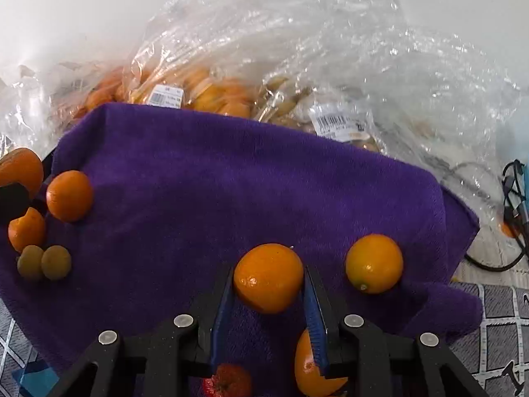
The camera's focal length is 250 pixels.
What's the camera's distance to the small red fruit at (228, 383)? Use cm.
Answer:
Around 9.3cm
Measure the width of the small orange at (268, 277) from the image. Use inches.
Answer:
Around 1.2in
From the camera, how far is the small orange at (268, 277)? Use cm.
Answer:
Around 10.4cm
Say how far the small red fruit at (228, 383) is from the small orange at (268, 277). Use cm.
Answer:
Around 5.4cm
